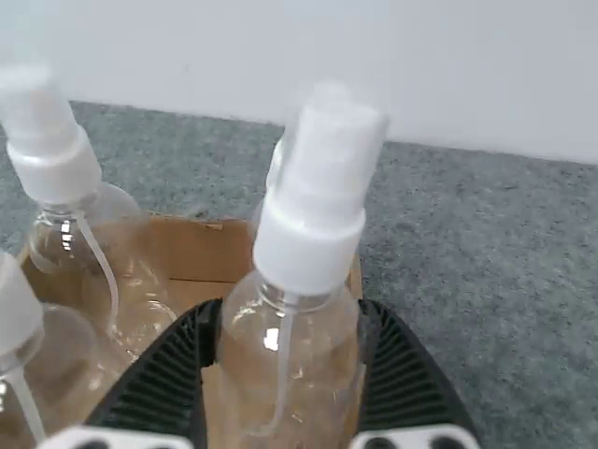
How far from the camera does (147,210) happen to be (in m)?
0.28

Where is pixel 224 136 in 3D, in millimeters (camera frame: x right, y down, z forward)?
(-67, -71, 339)

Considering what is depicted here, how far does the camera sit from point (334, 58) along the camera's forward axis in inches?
12.18

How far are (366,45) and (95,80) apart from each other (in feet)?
0.73

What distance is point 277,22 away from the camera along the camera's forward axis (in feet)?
0.97

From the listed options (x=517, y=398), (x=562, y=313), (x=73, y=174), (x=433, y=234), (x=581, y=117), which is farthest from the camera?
(x=581, y=117)

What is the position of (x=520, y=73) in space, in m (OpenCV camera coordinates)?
(0.150, -0.107, 0.299)

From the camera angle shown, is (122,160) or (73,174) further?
(122,160)

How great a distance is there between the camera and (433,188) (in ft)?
1.02

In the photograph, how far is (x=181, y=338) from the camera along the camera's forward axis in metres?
0.10

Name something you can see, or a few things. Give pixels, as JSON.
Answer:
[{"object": "clear bottle", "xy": [289, 375]}]

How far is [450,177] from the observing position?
0.32m

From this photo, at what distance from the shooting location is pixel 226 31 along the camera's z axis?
0.31 meters

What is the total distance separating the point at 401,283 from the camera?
0.25 m

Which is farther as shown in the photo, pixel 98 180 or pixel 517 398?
pixel 517 398

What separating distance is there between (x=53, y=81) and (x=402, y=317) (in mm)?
341

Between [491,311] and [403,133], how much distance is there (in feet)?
0.53

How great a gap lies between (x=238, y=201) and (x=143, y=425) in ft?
0.72
